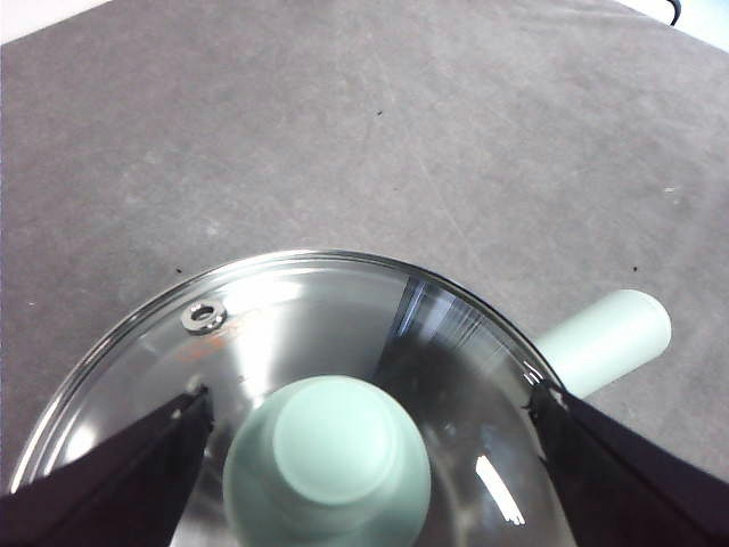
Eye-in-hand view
The fingertips would come level with the lid seen at (x=262, y=324) after a forward move of 4 centimeters.
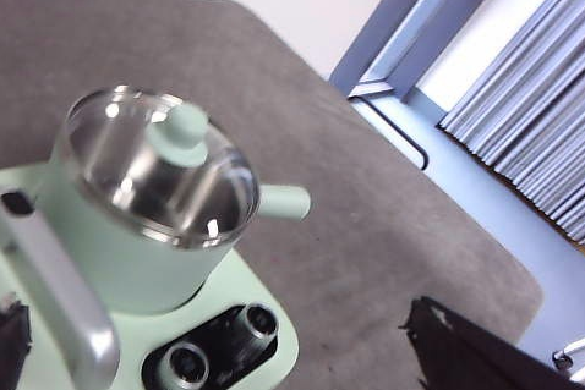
The fingertips would come level with the lid after a forward move of 27 centimeters.
